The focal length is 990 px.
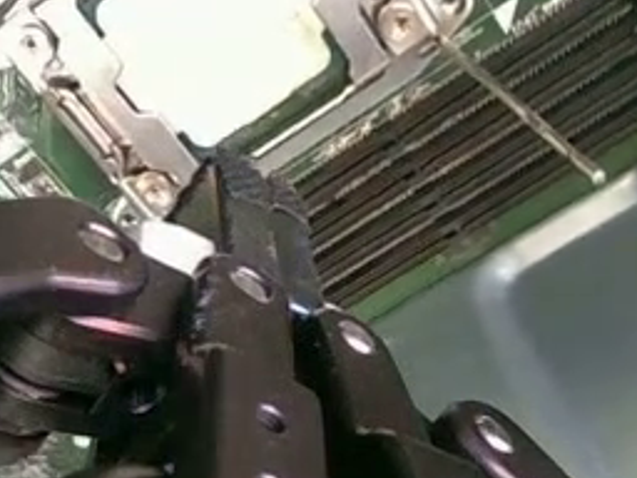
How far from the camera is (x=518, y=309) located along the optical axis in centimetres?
25.1

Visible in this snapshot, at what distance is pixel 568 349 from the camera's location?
23.1cm

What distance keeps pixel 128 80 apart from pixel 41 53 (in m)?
0.021

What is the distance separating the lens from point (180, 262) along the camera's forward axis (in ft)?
0.418

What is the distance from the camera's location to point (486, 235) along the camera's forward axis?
0.863 feet

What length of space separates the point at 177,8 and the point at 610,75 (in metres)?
0.103

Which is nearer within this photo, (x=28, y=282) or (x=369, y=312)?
(x=28, y=282)

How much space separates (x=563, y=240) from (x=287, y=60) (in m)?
0.087

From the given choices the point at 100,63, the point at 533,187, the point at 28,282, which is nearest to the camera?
the point at 28,282

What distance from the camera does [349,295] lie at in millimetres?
265

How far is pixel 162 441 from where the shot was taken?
9.4 cm

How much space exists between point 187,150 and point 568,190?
9.7 centimetres

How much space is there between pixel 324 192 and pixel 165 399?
151mm

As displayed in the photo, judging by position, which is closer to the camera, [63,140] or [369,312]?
[63,140]

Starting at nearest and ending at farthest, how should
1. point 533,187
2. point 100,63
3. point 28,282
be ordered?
point 28,282, point 100,63, point 533,187

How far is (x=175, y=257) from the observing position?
128 mm

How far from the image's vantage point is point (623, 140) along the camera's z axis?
255 millimetres

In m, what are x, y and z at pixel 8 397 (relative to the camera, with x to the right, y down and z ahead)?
(-0.033, 0.017, 0.103)

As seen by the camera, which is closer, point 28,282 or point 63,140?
point 28,282

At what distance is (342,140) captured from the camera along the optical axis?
9.68 inches

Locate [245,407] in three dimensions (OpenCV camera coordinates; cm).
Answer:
(-0.7, 1.6, 9.1)

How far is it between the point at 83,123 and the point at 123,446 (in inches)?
5.43

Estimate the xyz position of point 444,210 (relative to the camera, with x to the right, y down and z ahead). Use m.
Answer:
(0.031, -0.007, 0.257)
